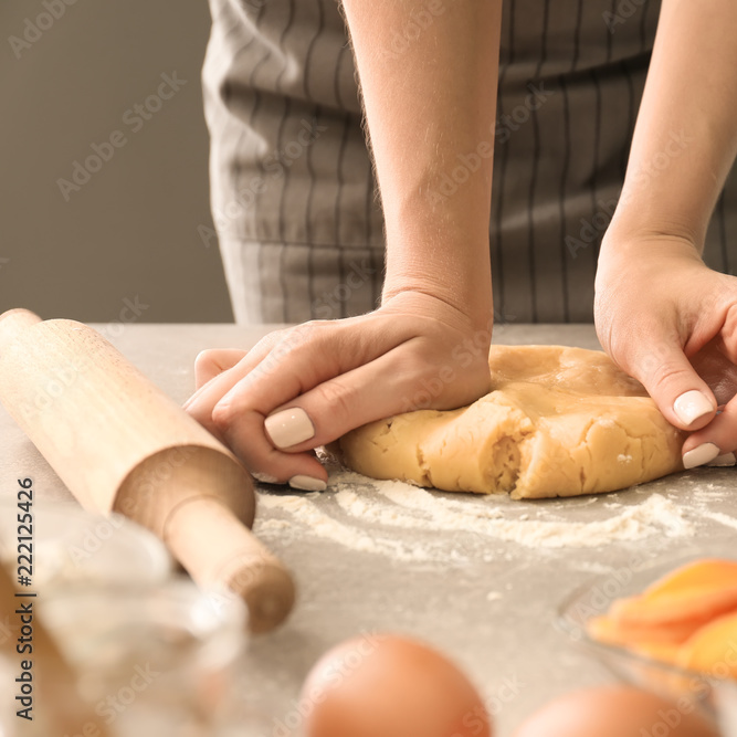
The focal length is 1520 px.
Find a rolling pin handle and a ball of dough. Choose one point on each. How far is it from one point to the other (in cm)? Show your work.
Rolling pin handle: at (230, 559), depth ≈ 57.9 cm
Ball of dough: at (527, 432), depth ≈ 76.4 cm
Difference in the image plane ≈ 11.7 cm
Depth difference = 76.4 - 57.9 = 18.5 cm
Straight-line distance = sqrt(difference in the image plane^2 + depth difference^2) = sqrt(11.7^2 + 18.5^2) = 21.9 cm
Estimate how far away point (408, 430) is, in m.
0.774
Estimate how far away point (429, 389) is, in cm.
79.1
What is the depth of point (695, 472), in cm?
79.8
